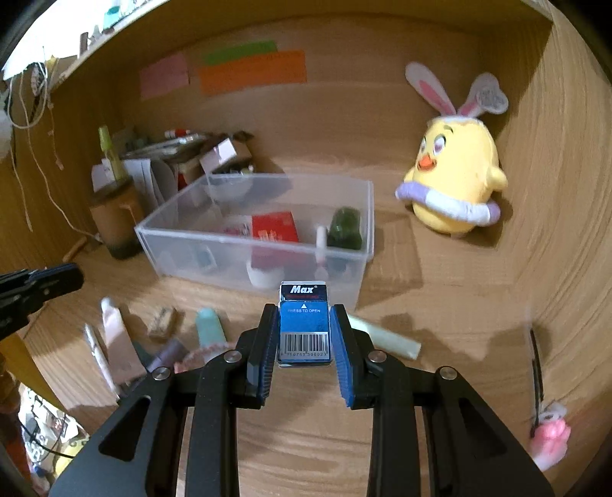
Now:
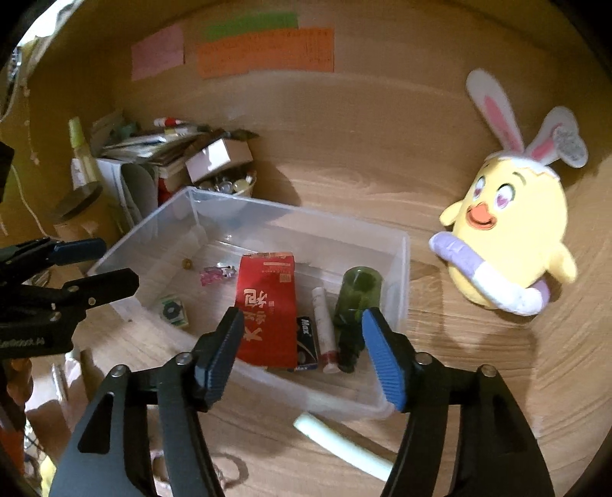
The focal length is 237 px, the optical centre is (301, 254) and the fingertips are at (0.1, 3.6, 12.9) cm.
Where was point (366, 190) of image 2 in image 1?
[341, 168]
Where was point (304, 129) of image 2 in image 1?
[289, 127]
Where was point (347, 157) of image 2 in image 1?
[324, 144]
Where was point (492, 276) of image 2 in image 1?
[440, 197]
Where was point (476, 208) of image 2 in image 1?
[422, 159]
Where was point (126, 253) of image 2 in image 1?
[158, 224]
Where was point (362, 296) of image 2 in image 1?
[347, 230]
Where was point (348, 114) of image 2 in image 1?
[320, 111]
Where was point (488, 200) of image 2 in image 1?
[429, 150]
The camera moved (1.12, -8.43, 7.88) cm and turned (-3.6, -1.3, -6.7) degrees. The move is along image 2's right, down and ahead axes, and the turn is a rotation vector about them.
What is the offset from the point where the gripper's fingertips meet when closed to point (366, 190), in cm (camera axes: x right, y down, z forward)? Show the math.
Same point in image 1: (341, 168)
Lens distortion: too large to triangulate
Depth by eye ~ 32.9 cm
Right of the camera ~ 9.6 cm
Down from the camera ~ -9.3 cm
Offset = (right, down, depth) - fingertips = (9.6, -9.3, 32.9) - (0.1, 3.6, 12.9) = (9.5, -12.9, 20.0) cm
If I closed now, would that point be between the fingertips? no
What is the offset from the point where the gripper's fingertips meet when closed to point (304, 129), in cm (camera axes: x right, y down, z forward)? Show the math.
Same point in image 1: (289, 127)
Lens distortion: too large to triangulate
Depth by eye ~ 29.6 cm
Right of the camera ~ 0.5 cm
Down from the camera ~ -17.4 cm
Offset = (right, down, depth) - fingertips = (0.5, -17.4, 29.6) - (0.1, 3.6, 12.9) = (0.4, -21.0, 16.7) cm
If I closed now, would that point be between the fingertips? no
